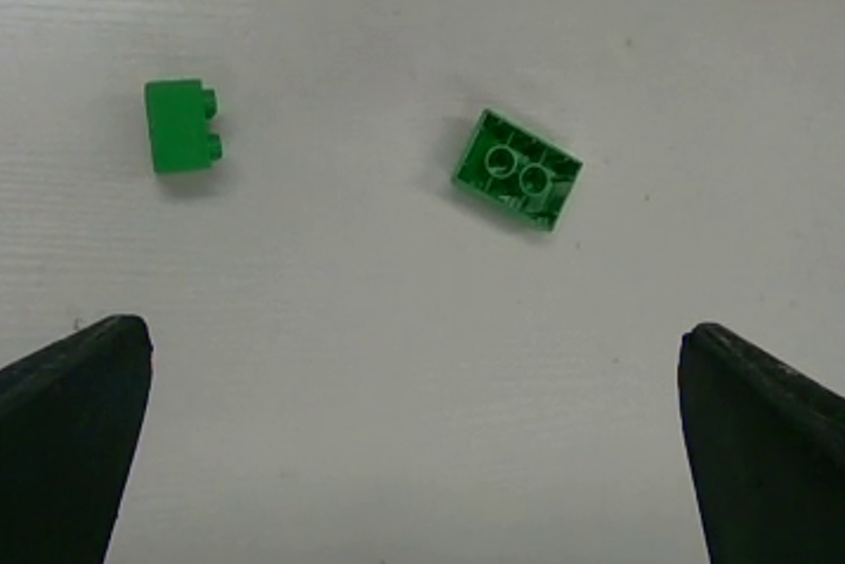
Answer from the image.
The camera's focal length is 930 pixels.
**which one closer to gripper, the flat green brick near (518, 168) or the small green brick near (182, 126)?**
small green brick

